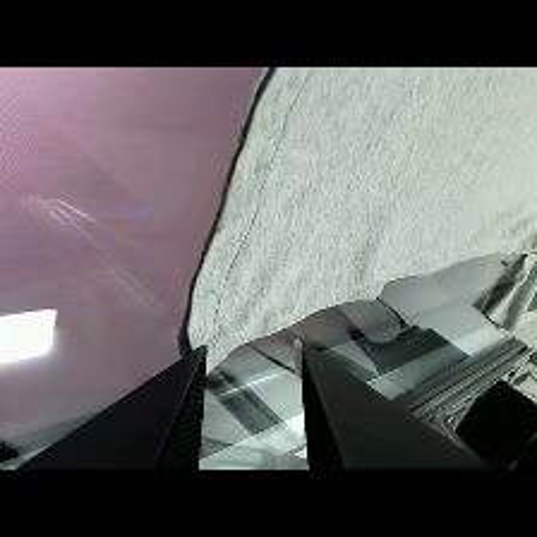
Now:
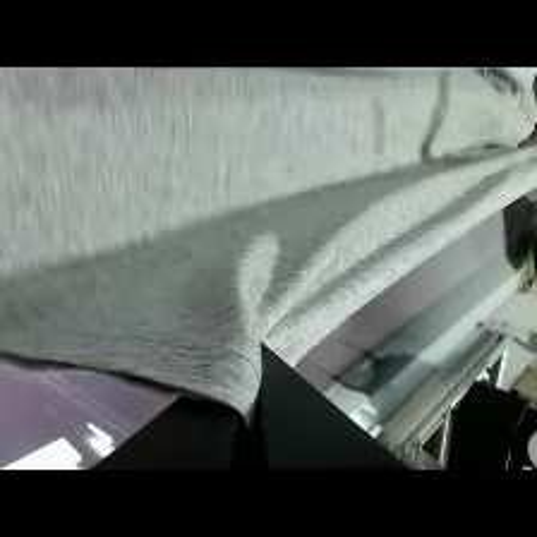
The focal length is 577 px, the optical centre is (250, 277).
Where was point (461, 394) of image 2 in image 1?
[486, 387]
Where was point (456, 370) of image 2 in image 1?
[486, 362]
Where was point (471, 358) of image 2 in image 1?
[496, 357]
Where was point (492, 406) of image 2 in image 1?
[513, 409]
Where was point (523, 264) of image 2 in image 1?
out of view
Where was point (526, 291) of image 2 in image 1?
out of view
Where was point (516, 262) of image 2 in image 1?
out of view
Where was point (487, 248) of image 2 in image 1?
out of view
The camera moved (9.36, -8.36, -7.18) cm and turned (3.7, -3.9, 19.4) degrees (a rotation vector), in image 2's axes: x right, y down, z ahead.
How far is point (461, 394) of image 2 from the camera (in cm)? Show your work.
Match in image 1: (486, 387)
Lens distortion: small
Without the rotation = (486, 387) rotated by (-3.7, 3.9, -19.4) degrees = (566, 334)
Disparity in x = 566 - 461 = 105 px
Pixels from centre = 566 - 250 = 316 px
Depth = (focal length · move right - pixels from centre · move ahead) / disparity = (577 · 9.36 - 316 · (-7.18)) / 105 = (5400.72 - (-2268.88)) / 105 = 7669.6 / 105 = 73.0 cm
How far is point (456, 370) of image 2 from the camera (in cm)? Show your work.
Match in image 1: (486, 362)
Lens distortion: small
Without the rotation = (486, 362) rotated by (-3.7, 3.9, -19.4) degrees = (557, 309)
Disparity in x = 557 - 456 = 101 px
Pixels from centre = 557 - 250 = 307 px
Depth = (focal length · move right - pixels from centre · move ahead) / disparity = (577 · 9.36 - 307 · (-7.18)) / 101 = (5400.72 - (-2204.26)) / 101 = 7604.98 / 101 = 75.3 cm
